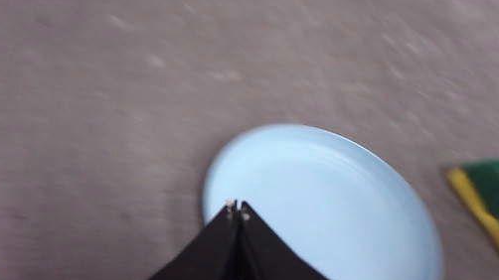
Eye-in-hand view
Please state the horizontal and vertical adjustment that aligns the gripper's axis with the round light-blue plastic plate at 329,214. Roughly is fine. The gripper should go 8 centimeters right and 14 centimeters down.
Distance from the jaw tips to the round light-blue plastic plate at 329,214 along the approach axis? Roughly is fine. 22 centimeters in the pointing direction.
